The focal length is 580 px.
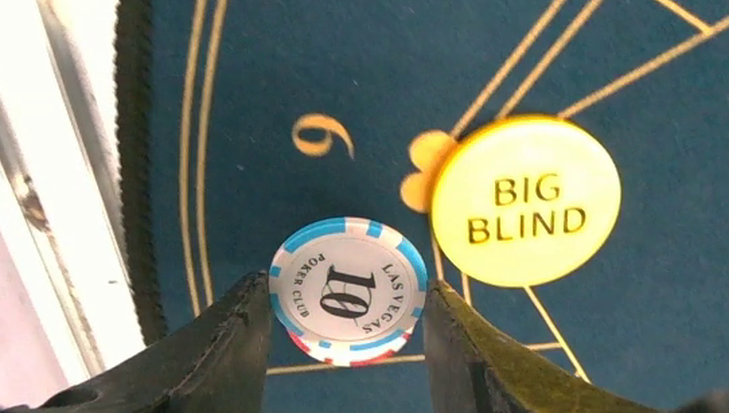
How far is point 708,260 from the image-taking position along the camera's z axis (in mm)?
171

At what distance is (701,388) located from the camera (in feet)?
0.643

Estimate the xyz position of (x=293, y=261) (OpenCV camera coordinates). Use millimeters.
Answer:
(-17, 13, 141)

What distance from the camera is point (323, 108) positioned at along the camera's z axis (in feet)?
0.487

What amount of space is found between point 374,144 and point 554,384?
86 mm

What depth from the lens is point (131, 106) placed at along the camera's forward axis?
5.79 inches

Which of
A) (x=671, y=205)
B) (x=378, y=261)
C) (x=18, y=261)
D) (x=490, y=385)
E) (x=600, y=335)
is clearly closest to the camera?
(x=490, y=385)

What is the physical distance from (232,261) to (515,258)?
0.268 ft

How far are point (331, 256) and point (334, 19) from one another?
2.21 inches

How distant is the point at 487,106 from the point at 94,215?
138 mm

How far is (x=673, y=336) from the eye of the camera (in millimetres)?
185

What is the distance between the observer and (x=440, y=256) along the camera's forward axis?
169 mm

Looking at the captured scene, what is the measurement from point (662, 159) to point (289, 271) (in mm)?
103

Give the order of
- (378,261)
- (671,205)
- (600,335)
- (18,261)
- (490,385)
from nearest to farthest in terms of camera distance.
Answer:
1. (490,385)
2. (378,261)
3. (671,205)
4. (600,335)
5. (18,261)

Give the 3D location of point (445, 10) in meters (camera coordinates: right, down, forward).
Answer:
(0.019, -0.046, 0.138)

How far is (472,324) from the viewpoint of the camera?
0.107m

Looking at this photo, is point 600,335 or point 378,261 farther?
point 600,335

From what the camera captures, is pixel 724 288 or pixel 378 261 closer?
pixel 378 261

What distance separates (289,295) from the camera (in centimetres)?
14.6

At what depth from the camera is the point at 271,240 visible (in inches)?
6.55

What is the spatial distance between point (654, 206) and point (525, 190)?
3.9 centimetres

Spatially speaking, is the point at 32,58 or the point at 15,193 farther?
the point at 15,193

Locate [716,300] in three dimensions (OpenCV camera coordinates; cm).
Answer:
(10.8, 2.9, 17.8)
